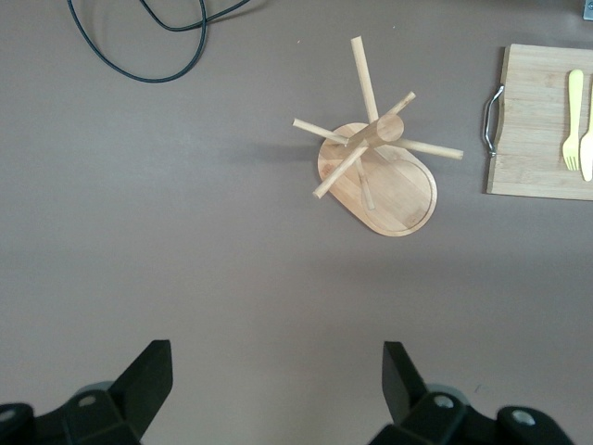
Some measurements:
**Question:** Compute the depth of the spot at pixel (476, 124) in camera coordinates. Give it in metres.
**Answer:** The spot at pixel (476, 124) sits about 0.596 metres away.

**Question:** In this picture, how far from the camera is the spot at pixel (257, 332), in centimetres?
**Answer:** Depth: 63.4 centimetres.

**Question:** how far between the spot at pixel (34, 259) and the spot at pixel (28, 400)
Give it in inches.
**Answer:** roughly 10.3 inches

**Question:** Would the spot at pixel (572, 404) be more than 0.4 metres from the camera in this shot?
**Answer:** yes

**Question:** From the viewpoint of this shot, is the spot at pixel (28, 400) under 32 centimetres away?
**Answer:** no

